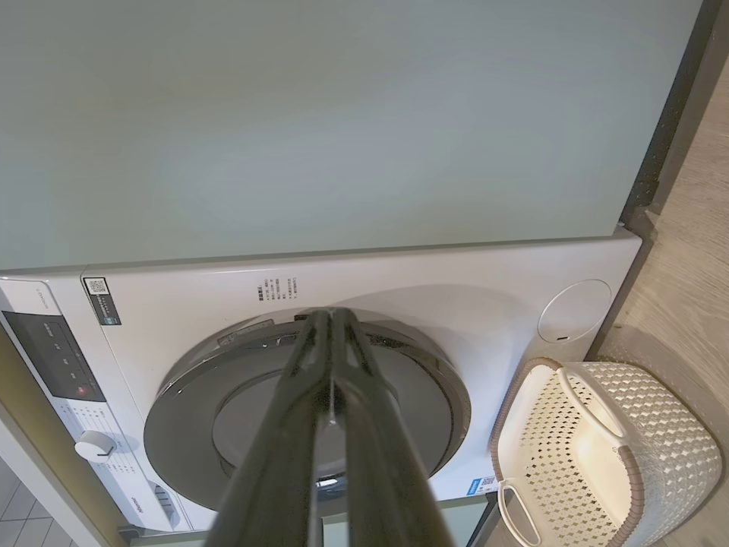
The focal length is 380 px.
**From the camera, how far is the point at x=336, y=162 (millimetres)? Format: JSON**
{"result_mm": 368}

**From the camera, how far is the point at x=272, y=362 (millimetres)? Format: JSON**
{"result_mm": 467}

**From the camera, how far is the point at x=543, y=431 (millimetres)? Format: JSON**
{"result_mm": 658}

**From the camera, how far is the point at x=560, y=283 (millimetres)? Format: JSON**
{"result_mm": 512}

